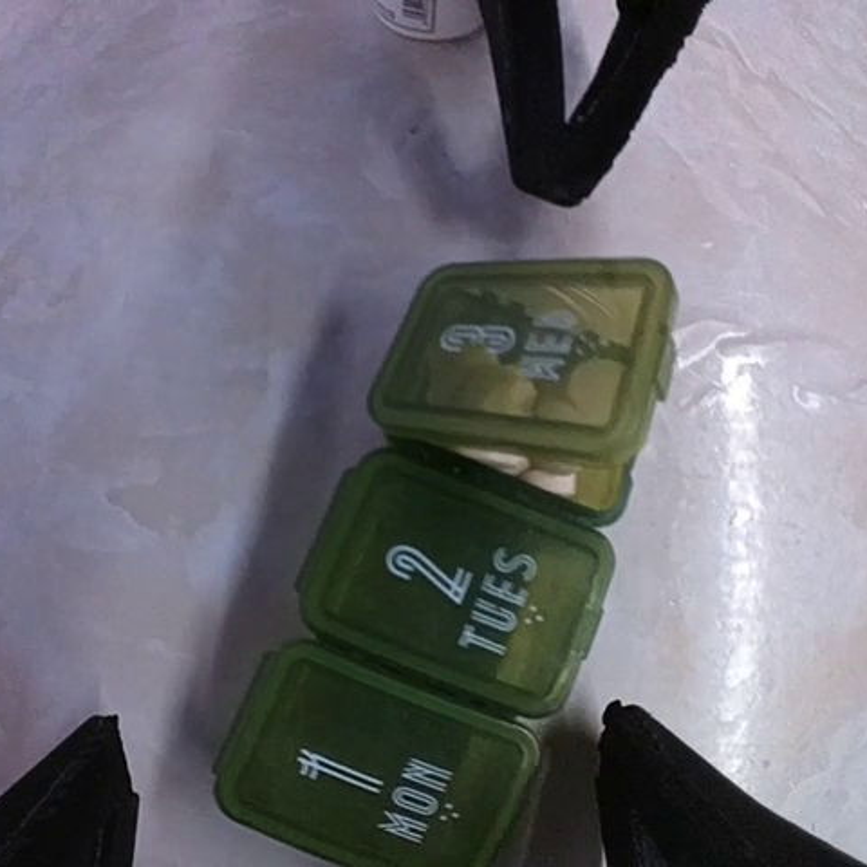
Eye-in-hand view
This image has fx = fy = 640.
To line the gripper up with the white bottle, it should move 1.6 cm right and 12.2 cm up.
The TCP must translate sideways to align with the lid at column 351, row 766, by 0.2 cm left.
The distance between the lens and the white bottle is 14.9 cm.
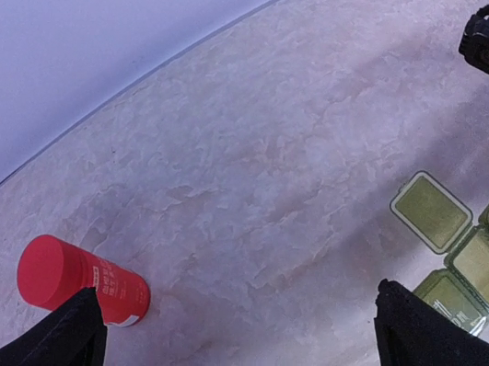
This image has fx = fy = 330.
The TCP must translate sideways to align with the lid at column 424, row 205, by 9.7 cm right.
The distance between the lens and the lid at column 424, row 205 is 14.6 cm.
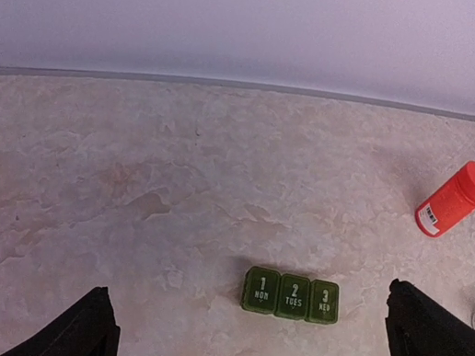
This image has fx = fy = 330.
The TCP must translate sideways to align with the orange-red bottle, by 25.7 cm right.
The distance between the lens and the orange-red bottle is 31.3 cm.
